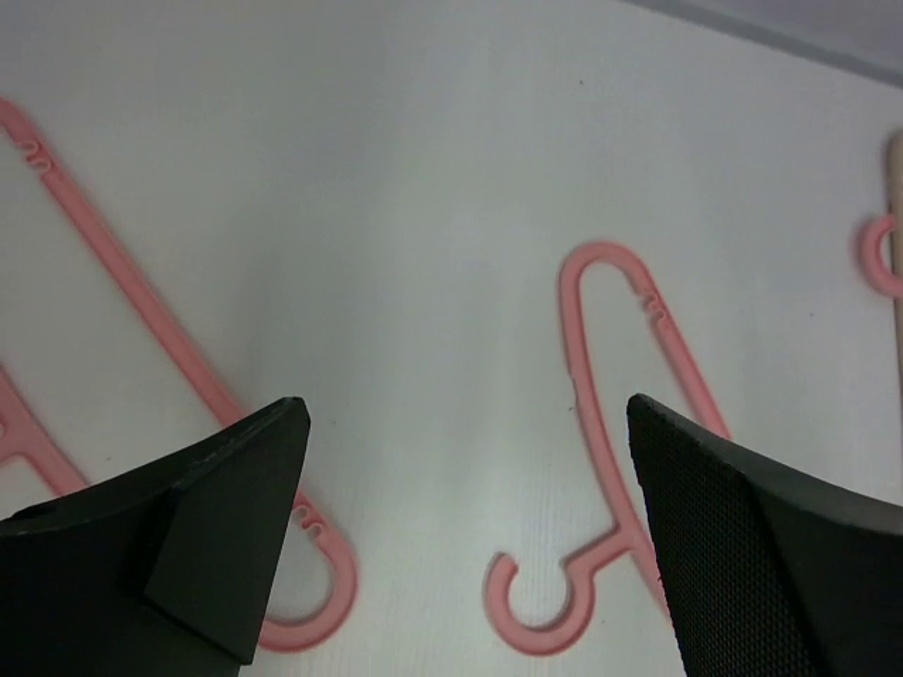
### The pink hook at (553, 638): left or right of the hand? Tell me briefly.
The pink hook at (553, 638) lies to the gripper's right.

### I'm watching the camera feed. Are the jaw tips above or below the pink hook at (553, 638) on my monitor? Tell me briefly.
The jaw tips appear above the pink hook at (553, 638) in the frame.

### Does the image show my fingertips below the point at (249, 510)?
No.

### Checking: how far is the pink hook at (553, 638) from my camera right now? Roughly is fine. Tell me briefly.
From the viewpoint of this photo, the pink hook at (553, 638) is 38cm away.

